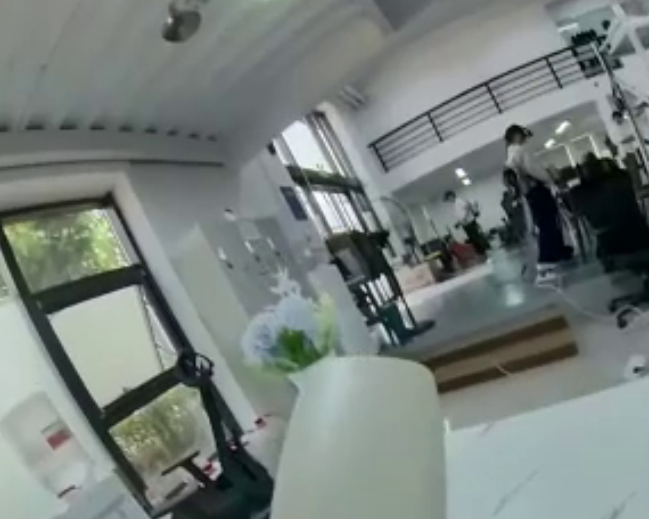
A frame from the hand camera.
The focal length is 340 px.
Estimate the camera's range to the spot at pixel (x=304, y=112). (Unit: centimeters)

About 323.1 centimeters

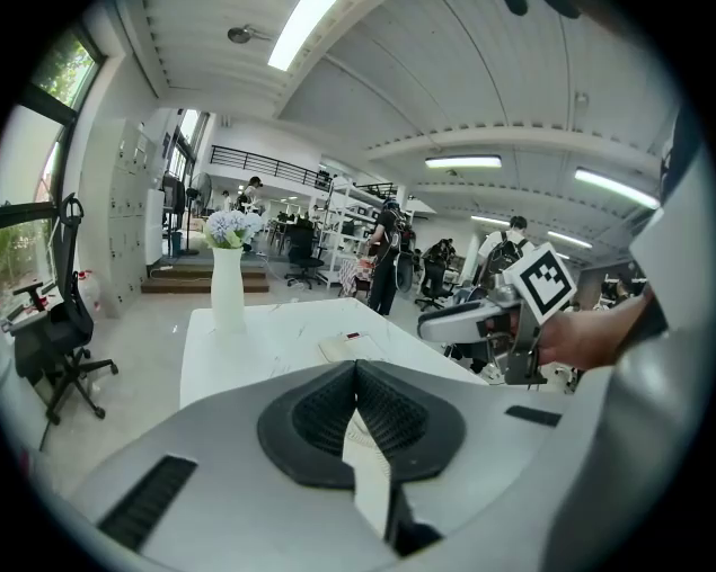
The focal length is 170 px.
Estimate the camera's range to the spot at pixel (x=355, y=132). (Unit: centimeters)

About 241.1 centimeters

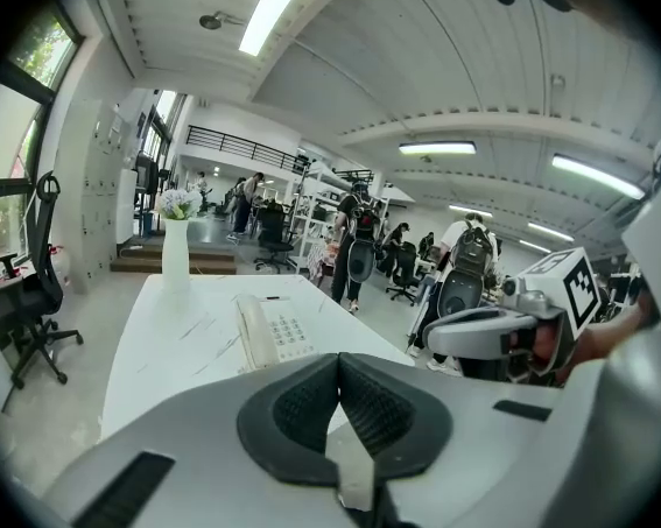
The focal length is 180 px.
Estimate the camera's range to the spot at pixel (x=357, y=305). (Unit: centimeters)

About 243.0 centimeters

